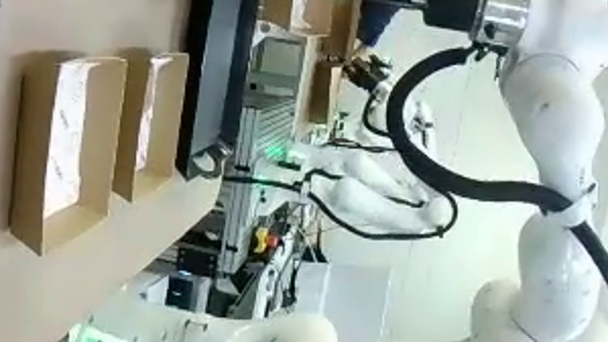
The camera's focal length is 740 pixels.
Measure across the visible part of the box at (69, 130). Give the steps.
True size ≈ 15.1 cm
Endpoints: (60, 244), (75, 60)
Size in pixels = √((75 − 60)² + (244 − 60)²) = 185 px
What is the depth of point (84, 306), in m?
0.731
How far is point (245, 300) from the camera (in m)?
3.016
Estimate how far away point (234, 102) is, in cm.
115.0
